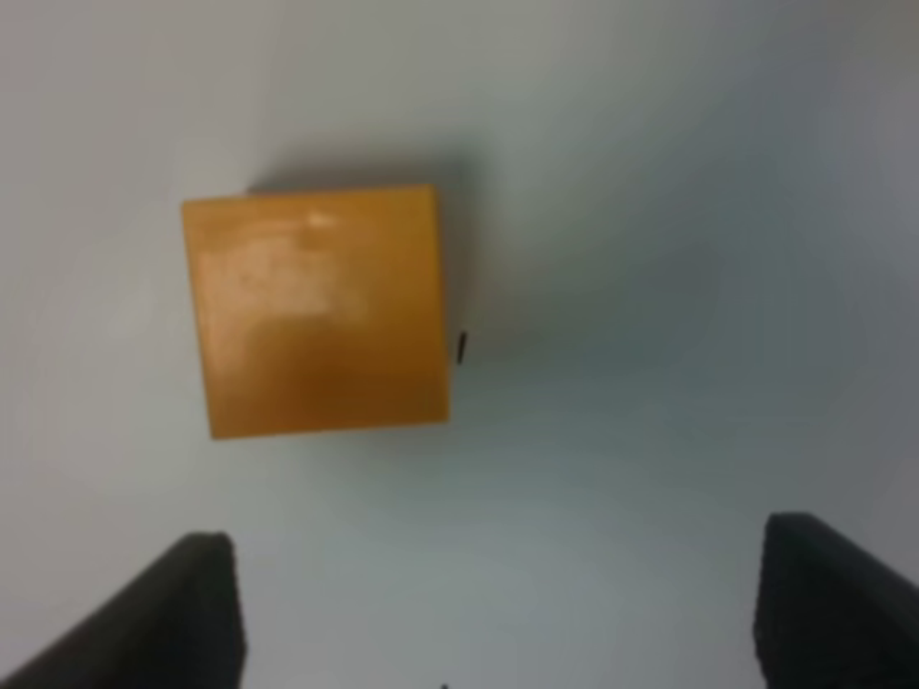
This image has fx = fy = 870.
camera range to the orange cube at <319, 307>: 15 centimetres
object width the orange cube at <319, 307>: 4 centimetres
